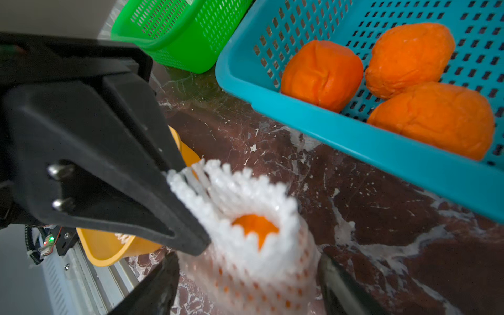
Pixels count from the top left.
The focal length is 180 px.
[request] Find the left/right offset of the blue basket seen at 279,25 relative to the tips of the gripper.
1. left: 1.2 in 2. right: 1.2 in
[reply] 2
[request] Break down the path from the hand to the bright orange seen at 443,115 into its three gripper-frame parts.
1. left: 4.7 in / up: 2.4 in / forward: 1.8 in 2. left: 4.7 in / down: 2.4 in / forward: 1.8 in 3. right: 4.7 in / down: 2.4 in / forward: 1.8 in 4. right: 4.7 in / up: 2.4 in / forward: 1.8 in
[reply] 4
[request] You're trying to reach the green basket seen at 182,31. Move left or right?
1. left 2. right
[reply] 1
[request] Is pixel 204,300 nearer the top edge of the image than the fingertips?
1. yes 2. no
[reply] 2
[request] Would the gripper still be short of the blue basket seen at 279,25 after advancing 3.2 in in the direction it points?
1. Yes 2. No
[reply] 1
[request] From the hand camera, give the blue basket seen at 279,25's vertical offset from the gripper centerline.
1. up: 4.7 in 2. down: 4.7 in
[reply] 1
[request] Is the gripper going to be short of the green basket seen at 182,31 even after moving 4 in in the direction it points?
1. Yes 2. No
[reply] 1
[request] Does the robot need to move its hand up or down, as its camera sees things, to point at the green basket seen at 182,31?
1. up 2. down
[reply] 1
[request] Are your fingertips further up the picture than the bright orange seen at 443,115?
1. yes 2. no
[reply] 2
